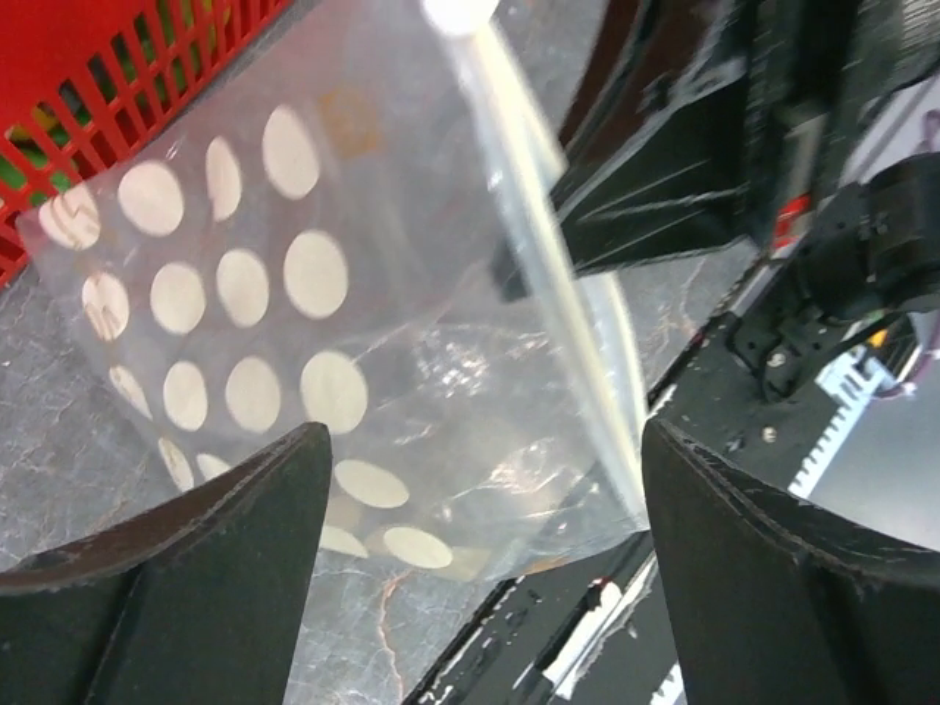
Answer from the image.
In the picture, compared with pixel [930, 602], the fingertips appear higher.
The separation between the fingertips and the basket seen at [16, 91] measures 10.1 inches.
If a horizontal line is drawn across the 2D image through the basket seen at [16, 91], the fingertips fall below it.
